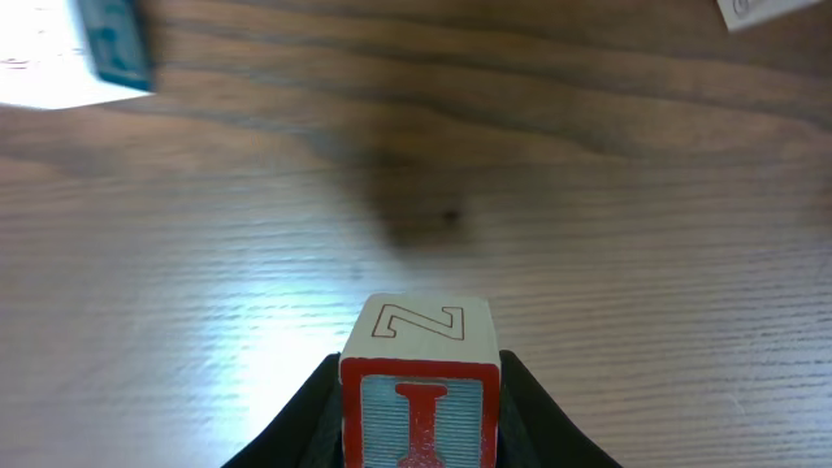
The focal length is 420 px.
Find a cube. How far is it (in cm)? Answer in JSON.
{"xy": [420, 356], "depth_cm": 7.8}
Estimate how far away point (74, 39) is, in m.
0.101
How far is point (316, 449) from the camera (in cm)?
7.0
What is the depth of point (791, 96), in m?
0.147
